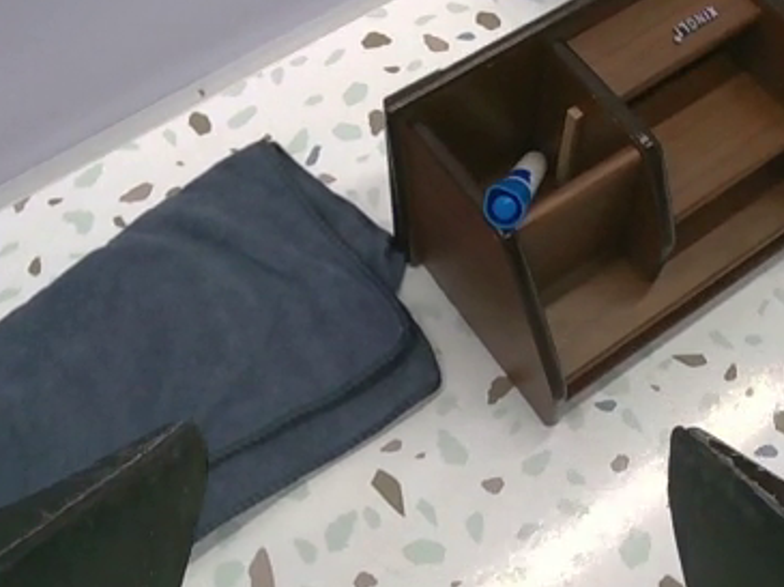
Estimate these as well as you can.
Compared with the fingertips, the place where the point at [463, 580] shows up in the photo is lower.
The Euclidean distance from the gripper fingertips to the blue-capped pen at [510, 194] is 184 mm.
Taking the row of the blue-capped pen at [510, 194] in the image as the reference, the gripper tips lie below it.
